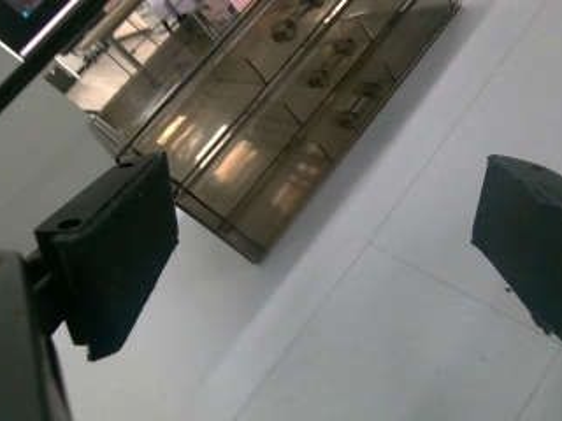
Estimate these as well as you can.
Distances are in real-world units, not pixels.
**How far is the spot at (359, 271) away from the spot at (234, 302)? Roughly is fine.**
3 inches.

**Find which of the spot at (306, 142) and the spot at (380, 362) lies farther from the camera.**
The spot at (306, 142).

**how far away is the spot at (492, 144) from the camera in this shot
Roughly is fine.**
7 inches.

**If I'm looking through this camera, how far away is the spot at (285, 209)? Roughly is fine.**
9 inches.

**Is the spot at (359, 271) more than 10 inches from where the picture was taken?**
No.

